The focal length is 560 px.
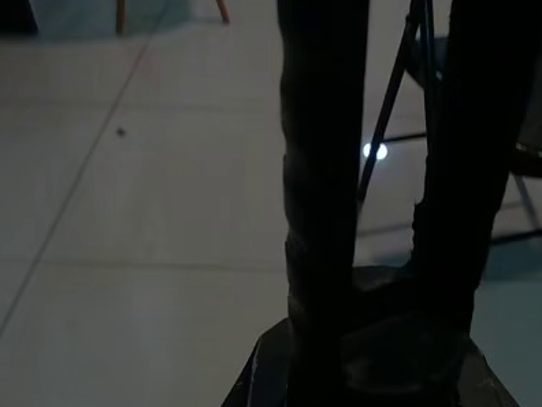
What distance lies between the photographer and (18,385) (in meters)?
0.864

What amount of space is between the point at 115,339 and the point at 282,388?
0.908 metres

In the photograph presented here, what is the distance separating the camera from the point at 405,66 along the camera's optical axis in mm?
888

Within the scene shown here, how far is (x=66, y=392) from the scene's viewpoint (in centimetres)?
85.3

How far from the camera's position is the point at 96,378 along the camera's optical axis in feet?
2.851

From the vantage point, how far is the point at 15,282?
1012mm

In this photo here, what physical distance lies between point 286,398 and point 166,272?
3.222 ft

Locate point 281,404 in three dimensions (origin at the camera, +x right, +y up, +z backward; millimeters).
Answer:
(1, -25, -69)

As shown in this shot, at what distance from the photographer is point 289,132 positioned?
0.066 meters

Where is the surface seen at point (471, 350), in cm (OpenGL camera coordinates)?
(2.9, -2.1, -7.9)

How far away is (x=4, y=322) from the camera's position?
3.113 ft

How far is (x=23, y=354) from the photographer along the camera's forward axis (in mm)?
904

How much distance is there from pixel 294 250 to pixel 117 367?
0.888 metres

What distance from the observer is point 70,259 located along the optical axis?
1.054 metres

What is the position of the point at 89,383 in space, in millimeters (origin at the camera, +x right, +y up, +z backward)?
(-279, -277, -863)
